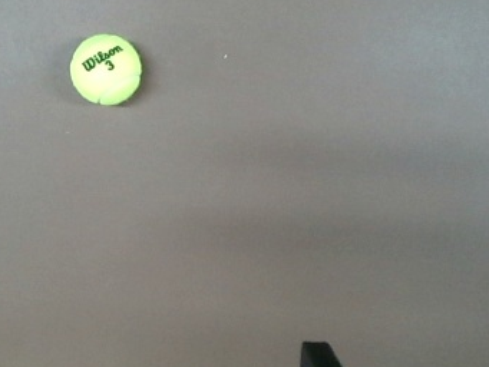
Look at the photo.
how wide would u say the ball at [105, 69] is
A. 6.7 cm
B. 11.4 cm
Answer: A.
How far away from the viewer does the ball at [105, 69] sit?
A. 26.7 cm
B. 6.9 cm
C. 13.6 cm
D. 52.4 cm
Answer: D.
